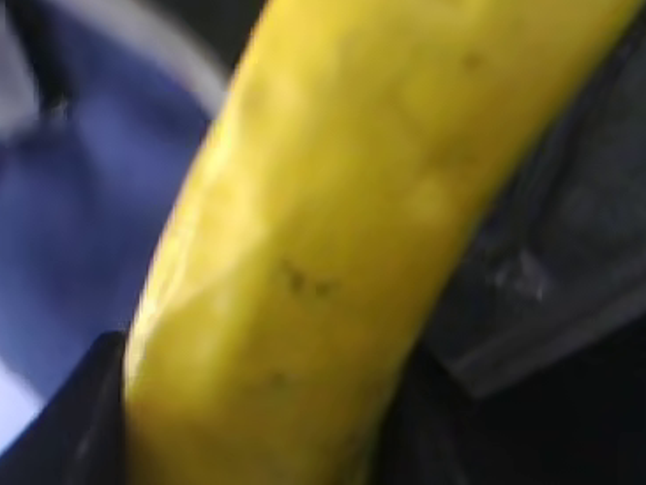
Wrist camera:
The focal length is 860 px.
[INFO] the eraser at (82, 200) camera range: Can't see any eraser
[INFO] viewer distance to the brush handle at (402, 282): Brush handle not found
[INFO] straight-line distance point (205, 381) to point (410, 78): 4 cm
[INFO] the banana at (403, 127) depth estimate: 8 cm
